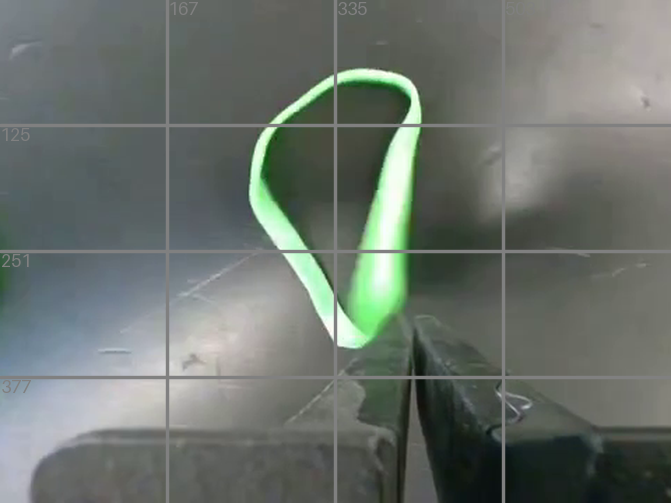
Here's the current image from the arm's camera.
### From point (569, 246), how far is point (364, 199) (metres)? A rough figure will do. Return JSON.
{"answer_m": 0.05}

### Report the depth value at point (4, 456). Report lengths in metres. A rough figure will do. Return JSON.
{"answer_m": 0.16}

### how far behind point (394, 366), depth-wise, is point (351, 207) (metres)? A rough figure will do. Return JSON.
{"answer_m": 0.03}

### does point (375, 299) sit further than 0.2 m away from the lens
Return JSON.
{"answer": false}

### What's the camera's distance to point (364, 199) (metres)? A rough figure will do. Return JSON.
{"answer_m": 0.11}

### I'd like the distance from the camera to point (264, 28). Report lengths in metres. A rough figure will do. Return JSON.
{"answer_m": 0.10}

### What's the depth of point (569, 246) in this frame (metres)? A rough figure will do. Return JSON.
{"answer_m": 0.11}

